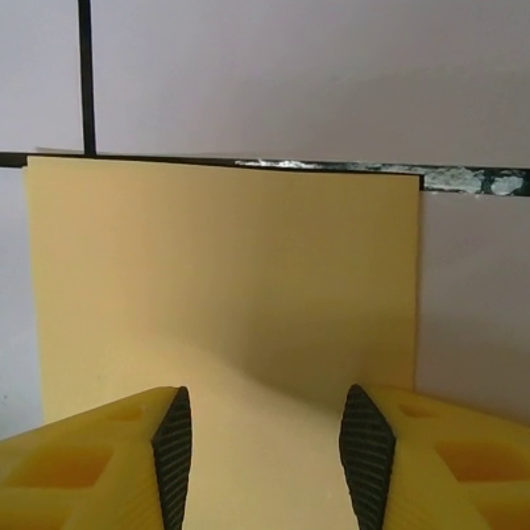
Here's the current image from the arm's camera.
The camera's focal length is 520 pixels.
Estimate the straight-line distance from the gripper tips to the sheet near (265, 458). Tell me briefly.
The sheet near (265, 458) is 0.02m away.
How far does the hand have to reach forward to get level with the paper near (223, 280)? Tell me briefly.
Looks like 0.02m.
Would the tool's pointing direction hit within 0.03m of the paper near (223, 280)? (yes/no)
Yes.
